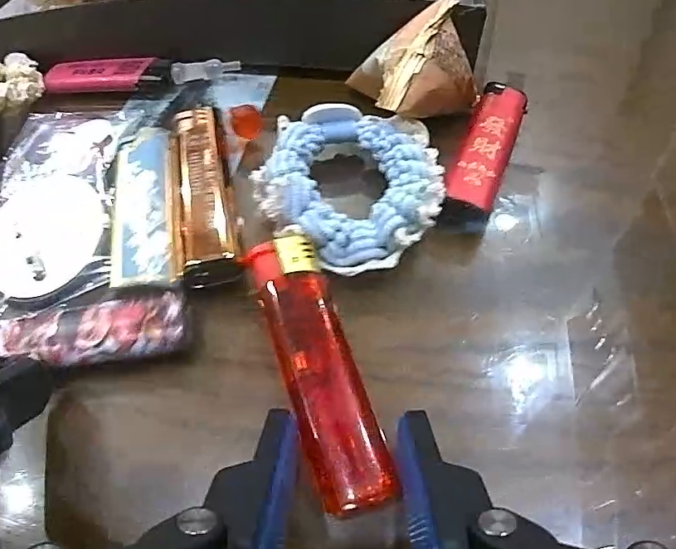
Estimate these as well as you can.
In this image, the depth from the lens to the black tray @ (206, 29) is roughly 21.1 cm.
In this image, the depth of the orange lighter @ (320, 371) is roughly 13.0 cm.
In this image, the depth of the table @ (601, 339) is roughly 14.8 cm.
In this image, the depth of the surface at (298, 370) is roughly 13.0 cm.
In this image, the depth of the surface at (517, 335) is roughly 15.0 cm.
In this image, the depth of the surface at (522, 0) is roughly 28.9 cm.
